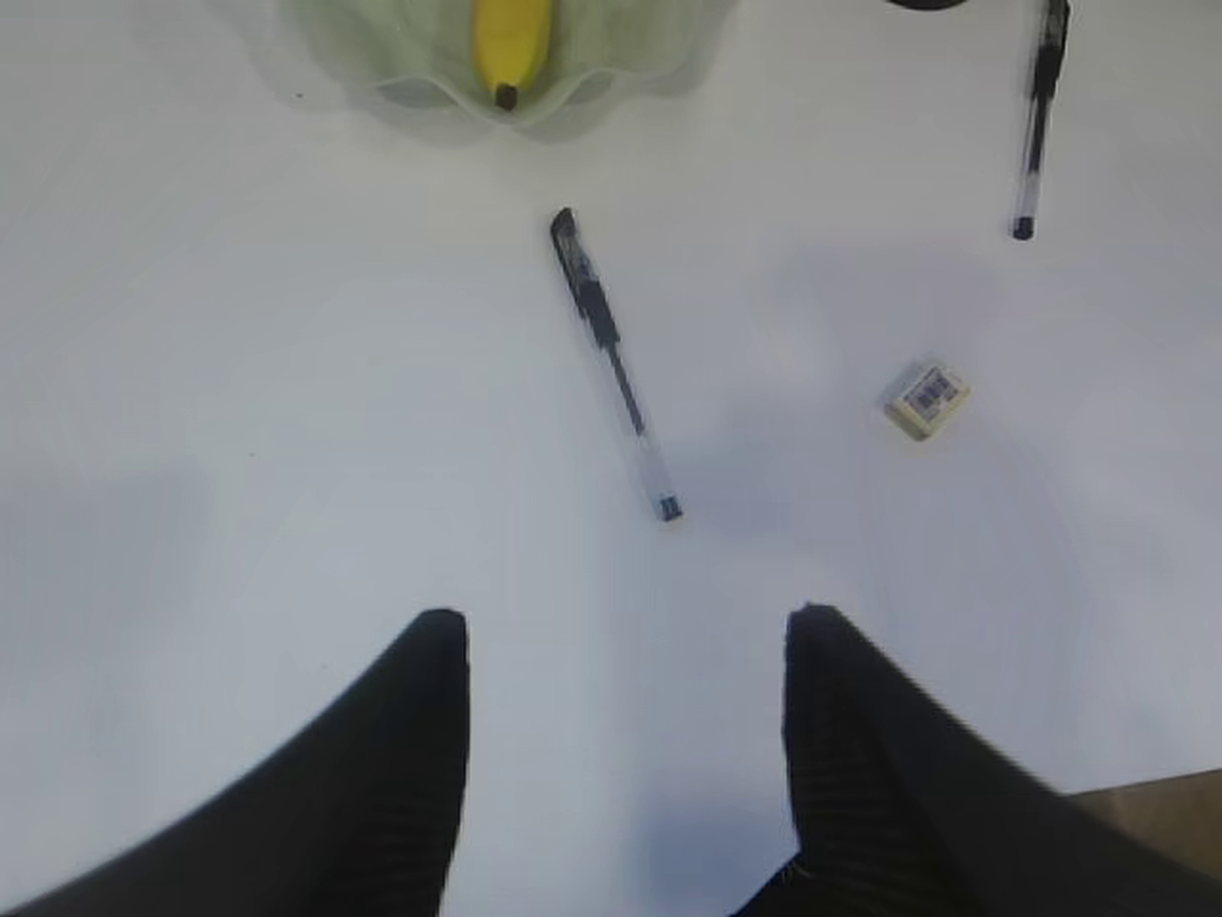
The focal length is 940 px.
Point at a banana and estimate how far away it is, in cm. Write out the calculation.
Position in the image: (506, 67)
Endpoints: (474, 55), (547, 55)
Span in pixels = 547 - 474 = 73 px
Actual span: about 3.2 cm
Distance from the camera = focal length * actual span / span in pixels = 940 * 3.2 / 73 = 41.2 cm
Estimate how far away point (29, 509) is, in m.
0.38
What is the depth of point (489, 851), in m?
0.36
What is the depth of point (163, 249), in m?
0.41
